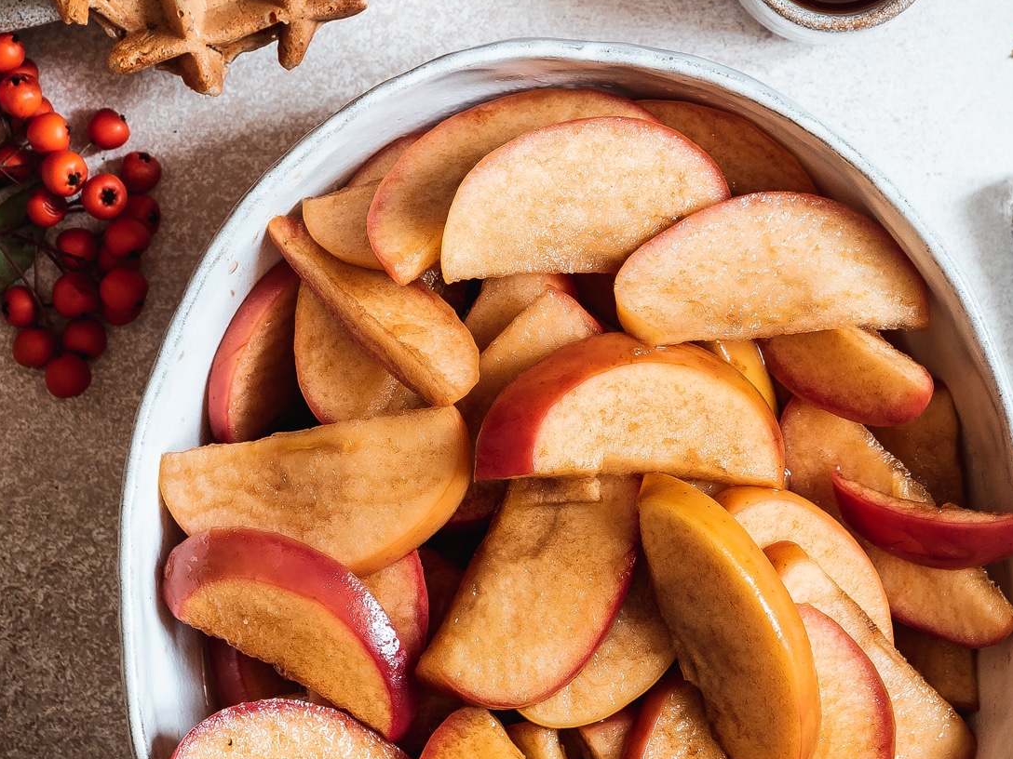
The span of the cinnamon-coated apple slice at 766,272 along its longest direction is 58 mm.
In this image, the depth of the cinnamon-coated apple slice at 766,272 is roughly 343 mm.
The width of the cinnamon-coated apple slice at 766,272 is 27 mm.
